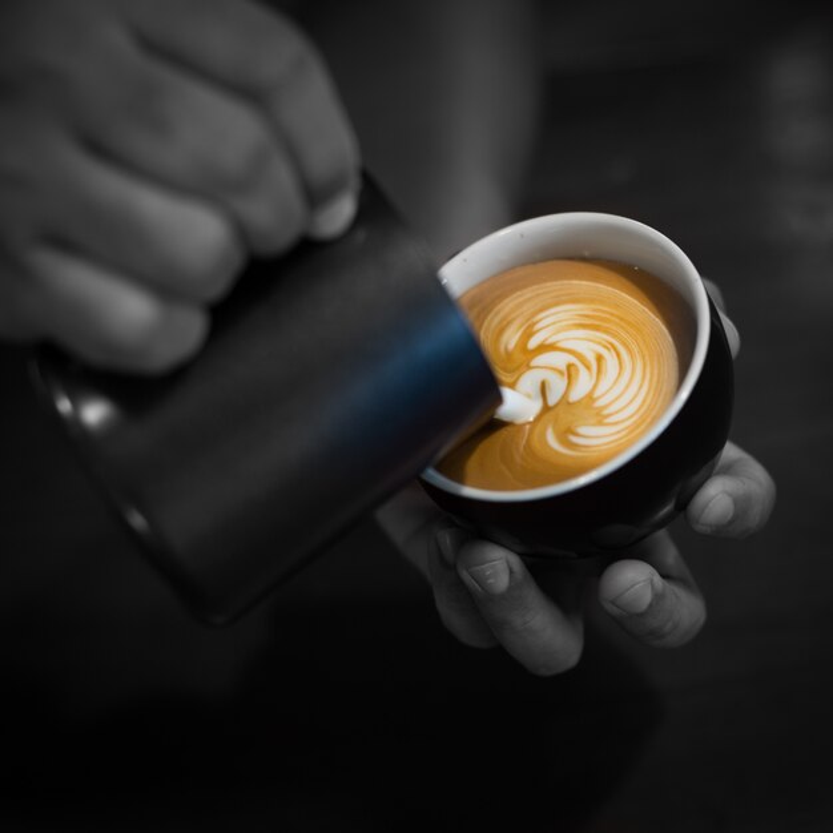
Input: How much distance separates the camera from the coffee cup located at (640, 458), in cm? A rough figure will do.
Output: roughly 45 centimeters
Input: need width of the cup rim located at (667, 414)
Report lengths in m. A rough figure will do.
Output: roughly 0.09 meters
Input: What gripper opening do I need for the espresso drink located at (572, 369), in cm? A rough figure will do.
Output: roughly 9 centimeters
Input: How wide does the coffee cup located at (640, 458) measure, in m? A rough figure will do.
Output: roughly 0.10 meters
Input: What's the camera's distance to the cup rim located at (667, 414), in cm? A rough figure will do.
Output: roughly 45 centimeters
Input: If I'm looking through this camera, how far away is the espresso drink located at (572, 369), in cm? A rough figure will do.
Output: roughly 51 centimeters
